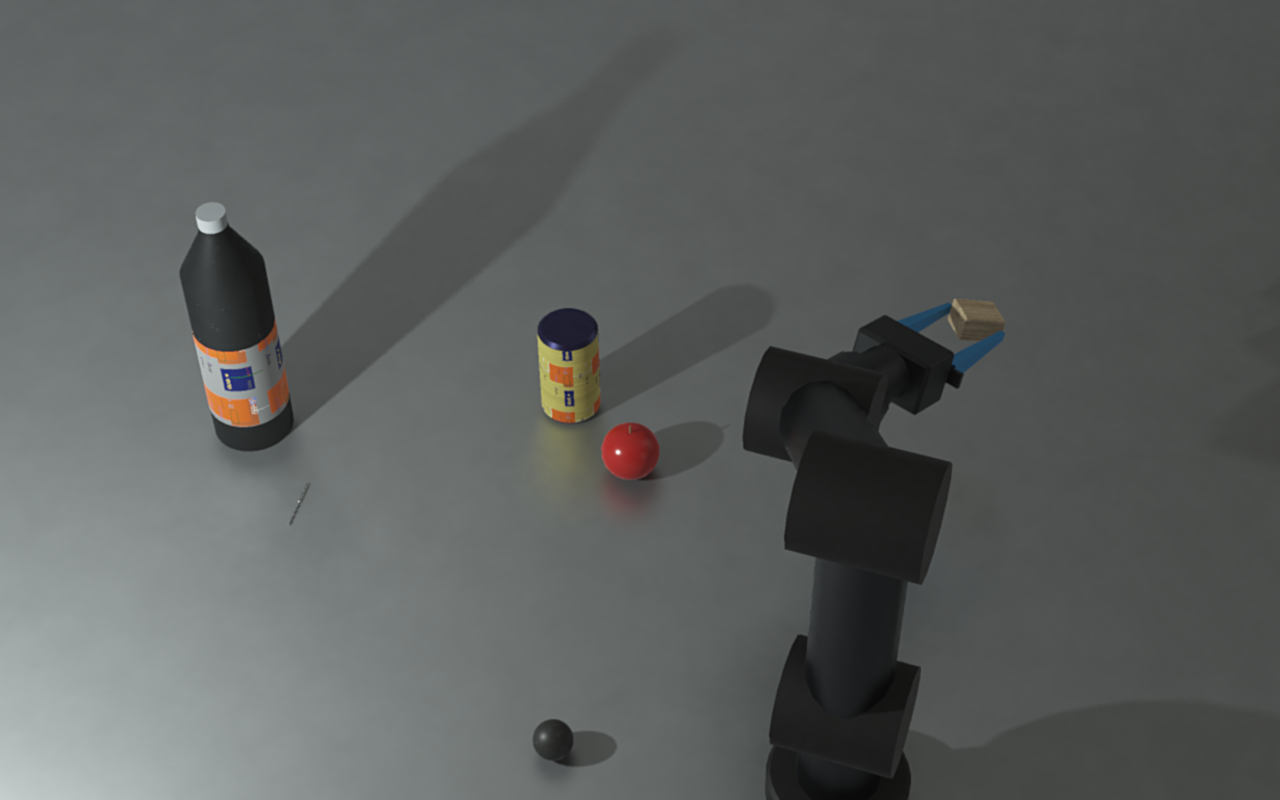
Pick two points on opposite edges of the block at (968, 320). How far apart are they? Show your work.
True size ≈ 5.8 cm
Edges: (948, 320), (1004, 320)
Size in pixels = 1004 - 948 = 56 px
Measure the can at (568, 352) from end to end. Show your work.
True size ≈ 13.1 cm
Edges: (567, 308), (570, 422)
Size in pixels = √((570 - 567)² + (422 - 308)²) = 114 px
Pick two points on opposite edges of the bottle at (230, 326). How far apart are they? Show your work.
True size ≈ 8.6 cm
Edges: (193, 335), (274, 317)
Size in pixels = √((274 - 193)² + (335 - 317)²) = 83 px
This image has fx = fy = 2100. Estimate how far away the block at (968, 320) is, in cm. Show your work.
Depth = focal length · true size / size in pixels = 2100 · 5.8 / 56 = 217.5 cm
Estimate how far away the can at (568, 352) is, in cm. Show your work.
Depth = focal length · true size / size in pixels = 2100 · 13.1 / 114 = 241.3 cm
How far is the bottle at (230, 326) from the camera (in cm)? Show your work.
Depth = focal length · true size / size in pixels = 2100 · 8.6 / 83 = 217.6 cm
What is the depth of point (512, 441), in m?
2.317
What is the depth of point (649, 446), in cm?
224.4
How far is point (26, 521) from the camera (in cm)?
224.3
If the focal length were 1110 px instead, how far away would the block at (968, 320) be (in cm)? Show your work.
Depth = focal length · true size / size in pixels = 1110 · 5.8 / 56 = 115.0 cm
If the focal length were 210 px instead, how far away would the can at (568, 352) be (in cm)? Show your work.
Depth = focal length · true size / size in pixels = 210 · 13.1 / 114 = 24.1 cm
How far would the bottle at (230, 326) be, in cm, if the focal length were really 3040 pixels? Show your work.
Depth = focal length · true size / size in pixels = 3040 · 8.6 / 83 = 315.0 cm
